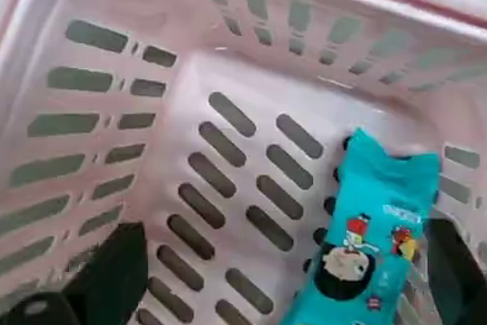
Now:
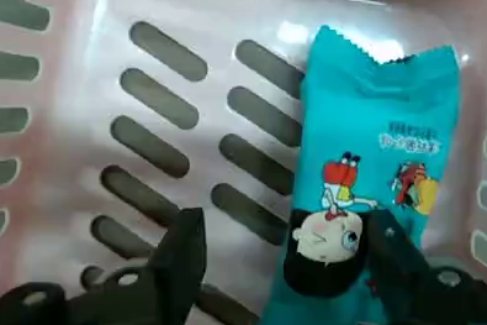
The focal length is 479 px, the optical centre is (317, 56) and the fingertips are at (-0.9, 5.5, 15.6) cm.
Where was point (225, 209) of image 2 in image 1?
[254, 223]
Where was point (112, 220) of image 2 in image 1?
[181, 218]
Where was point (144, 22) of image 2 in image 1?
[219, 93]
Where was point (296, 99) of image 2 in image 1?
[311, 159]
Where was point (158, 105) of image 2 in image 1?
[220, 148]
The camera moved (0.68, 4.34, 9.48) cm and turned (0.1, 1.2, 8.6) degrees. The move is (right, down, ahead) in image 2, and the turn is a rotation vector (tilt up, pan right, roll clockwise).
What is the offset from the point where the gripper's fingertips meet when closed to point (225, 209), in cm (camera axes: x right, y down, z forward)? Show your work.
Match in image 1: (254, 223)
Lens distortion: small
Without the rotation = (254, 223) rotated by (-0.1, -1.2, -8.6) degrees = (270, 233)
Shift in x = 270 - 225 = 45 px
Pixels from centre = 270 - 317 = -47 px
Depth = (focal length * move right - pixels from centre * move ahead) / shift = (479 * 0.68 - (-47) * 9.48) / 45 = (325.72 - (-445.56)) / 45 = 771.28 / 45 = 17.1 cm
Right of the camera = (x - centre x) * depth / focal length = (225 - 317) * 17.1 / 479 = -3.3 cm
Down from the camera = (y - centre y) * depth / focal length = (209 - 56) * 17.1 / 479 = 5.5 cm
Offset = (right, down, depth) - fingertips = (-3.3, 5.5, 17.1) - (-0.9, 5.5, 15.6) = (-2.4, 0.0, 1.5) cm
Between the fingers? no
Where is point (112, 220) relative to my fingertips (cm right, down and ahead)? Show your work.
Match in image 1: (181, 218)
Lens distortion: small
Without the rotation = (181, 218) rotated by (-0.1, -1.2, -8.6) degrees = (196, 239)
Shift in x = 196 - 112 = 84 px
Pixels from centre = 196 - 317 = -121 px
Depth = (focal length * move right - pixels from centre * move ahead) / shift = (479 * 0.68 - (-121) * 9.48) / 84 = (325.72 - (-1147.08)) / 84 = 1472.8 / 84 = 17.5 cm
Right of the camera = (x - centre x) * depth / focal length = (112 - 317) * 17.5 / 479 = -7.5 cm
Down from the camera = (y - centre y) * depth / focal length = (220 - 56) * 17.5 / 479 = 6.0 cm
Offset = (right, down, depth) - fingertips = (-7.5, 6.0, 17.5) - (-0.9, 5.5, 15.6) = (-6.6, 0.5, 1.9) cm
Between the fingers? no
